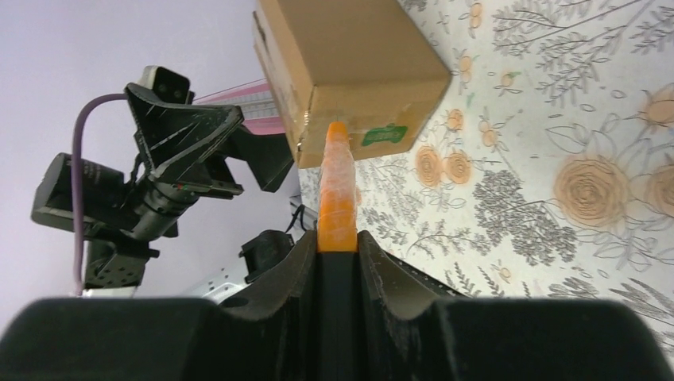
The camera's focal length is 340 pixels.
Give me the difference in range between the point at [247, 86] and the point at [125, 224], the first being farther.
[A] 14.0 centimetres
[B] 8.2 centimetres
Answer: A
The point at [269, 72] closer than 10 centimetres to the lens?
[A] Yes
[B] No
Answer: B
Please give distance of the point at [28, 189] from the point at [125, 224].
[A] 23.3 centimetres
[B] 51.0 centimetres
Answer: B
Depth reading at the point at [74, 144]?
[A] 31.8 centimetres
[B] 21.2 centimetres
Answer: A
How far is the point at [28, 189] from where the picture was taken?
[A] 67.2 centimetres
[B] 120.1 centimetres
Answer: A
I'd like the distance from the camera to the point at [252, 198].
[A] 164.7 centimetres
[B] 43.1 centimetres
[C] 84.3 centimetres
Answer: C
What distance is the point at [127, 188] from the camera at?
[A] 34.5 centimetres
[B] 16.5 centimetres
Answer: A
